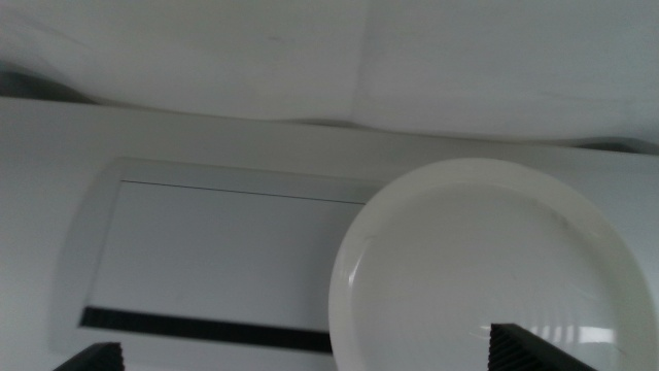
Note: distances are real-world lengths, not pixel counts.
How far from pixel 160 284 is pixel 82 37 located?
0.161m

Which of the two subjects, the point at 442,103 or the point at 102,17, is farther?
the point at 442,103

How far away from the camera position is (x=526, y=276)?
302mm

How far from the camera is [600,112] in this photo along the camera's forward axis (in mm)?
283

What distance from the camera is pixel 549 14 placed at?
193mm

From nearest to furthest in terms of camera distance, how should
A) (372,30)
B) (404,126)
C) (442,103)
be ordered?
1. (372,30)
2. (442,103)
3. (404,126)

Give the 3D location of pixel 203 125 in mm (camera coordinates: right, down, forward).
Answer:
(-93, -45, 347)

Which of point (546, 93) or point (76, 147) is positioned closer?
point (546, 93)

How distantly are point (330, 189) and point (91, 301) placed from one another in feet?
0.590

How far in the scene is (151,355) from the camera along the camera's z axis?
309 millimetres

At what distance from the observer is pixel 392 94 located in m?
0.285

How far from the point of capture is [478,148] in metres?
0.336

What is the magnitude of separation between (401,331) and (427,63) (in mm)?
166

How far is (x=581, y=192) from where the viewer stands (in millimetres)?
319

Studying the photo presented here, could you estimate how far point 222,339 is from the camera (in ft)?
1.014

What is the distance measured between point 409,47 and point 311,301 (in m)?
0.171

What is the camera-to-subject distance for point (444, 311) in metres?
0.299

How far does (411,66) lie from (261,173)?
140mm

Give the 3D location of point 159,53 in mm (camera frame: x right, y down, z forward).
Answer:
(-99, -77, 272)

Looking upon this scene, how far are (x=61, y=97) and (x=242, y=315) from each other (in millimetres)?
228

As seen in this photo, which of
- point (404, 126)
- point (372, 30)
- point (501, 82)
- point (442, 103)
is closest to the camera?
point (372, 30)

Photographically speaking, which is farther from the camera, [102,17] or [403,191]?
[403,191]

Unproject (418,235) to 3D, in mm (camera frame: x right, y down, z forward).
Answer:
(60, 33, 313)
